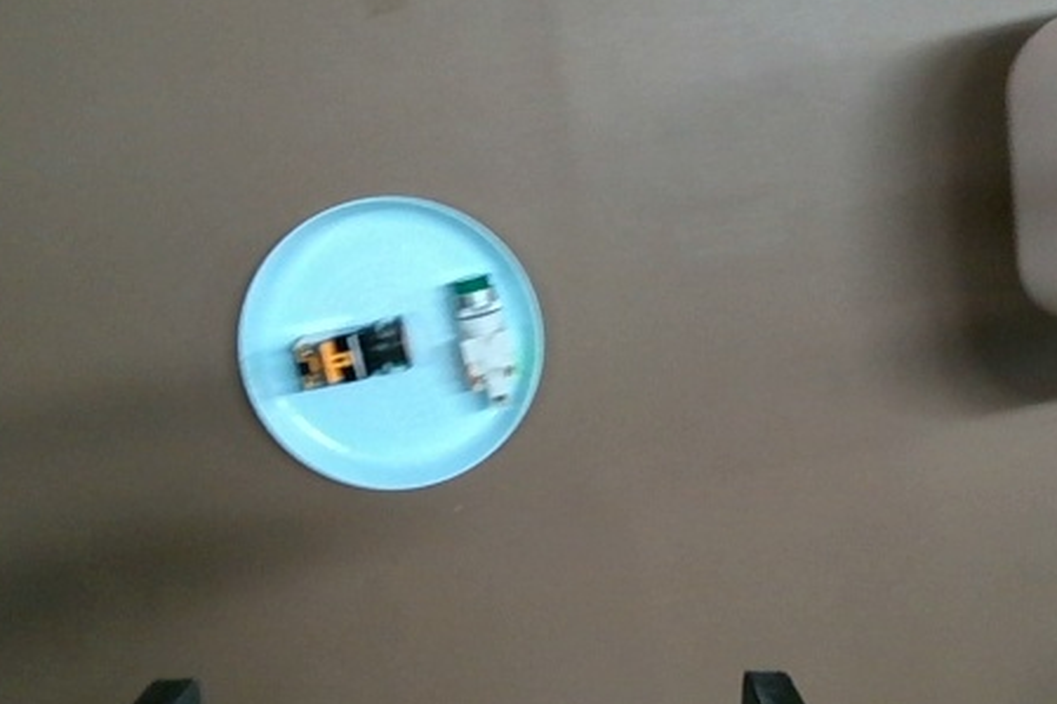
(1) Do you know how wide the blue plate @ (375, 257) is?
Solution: I'd put it at 18.8 cm.
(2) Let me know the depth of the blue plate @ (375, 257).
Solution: Somewhere near 56.7 cm.
